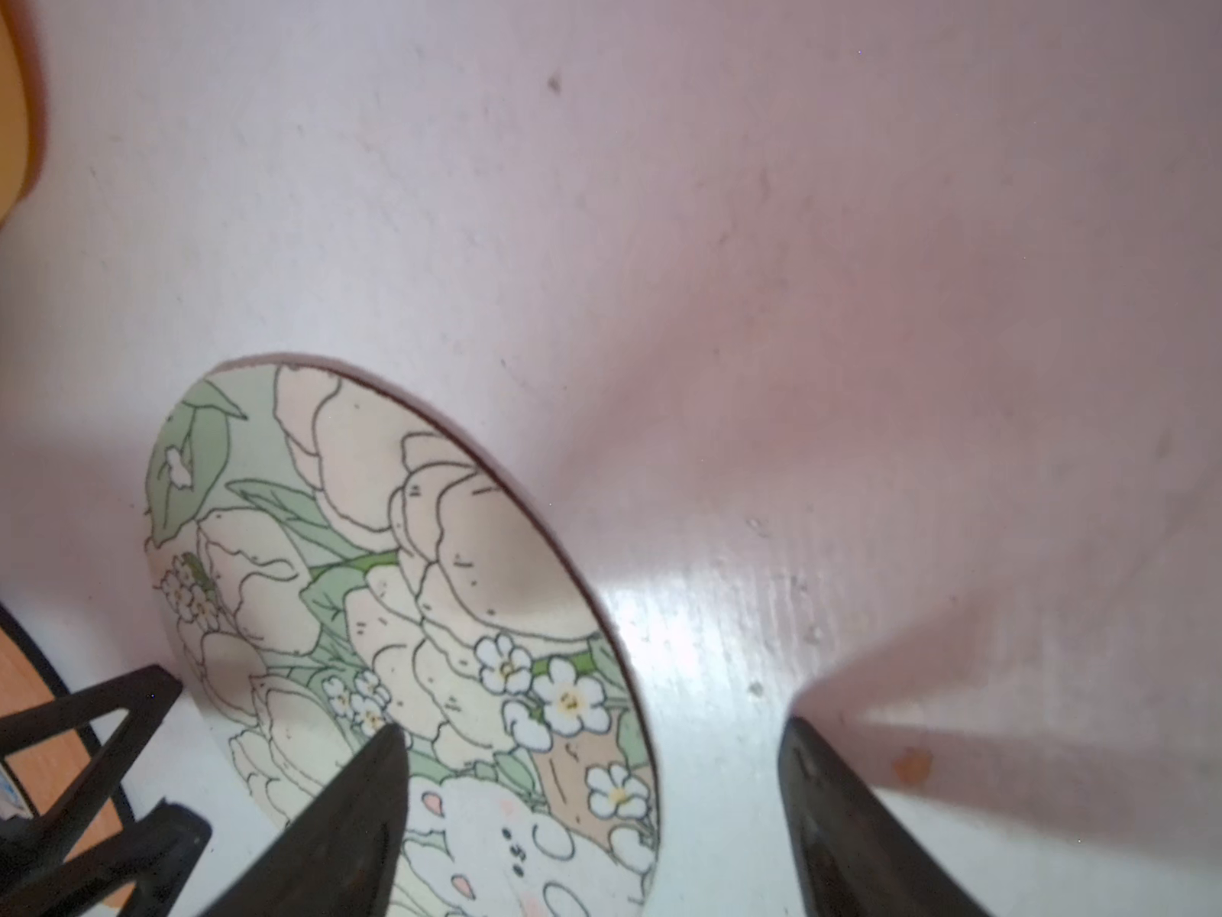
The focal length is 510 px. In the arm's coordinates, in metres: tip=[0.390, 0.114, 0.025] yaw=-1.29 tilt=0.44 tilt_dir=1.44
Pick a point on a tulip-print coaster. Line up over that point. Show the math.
Tulip-print coaster: pixel (370, 590)
Spot straight below the gripper: (630, 704)
Offset right in the image ≈ -0.070 m
Offset up in the image ≈ 0.009 m
Image right, in the arm's axes = (cos(yaw), sin(yaw)) = (cos(-1.29), sin(-1.29)) = (0.277, -0.961)
Image up, in the arm's axes = (-sin(yaw), cos(yaw)) = (0.961, 0.277)
Move = offset right * image right + offset up * image up = -0.070 * (0.277, -0.961) + 0.009 * (0.961, 0.277) = (-0.011, 0.070) m
Goal = tip + move = (0.390, 0.114) + (-0.011, 0.070) = (0.379, 0.184) m
Length of the move = sqrt((-0.011)^2 + 0.070^2) = 0.071 m
Lined up before moving (within 0.02 m)? 0.071 >= 0.02, so no
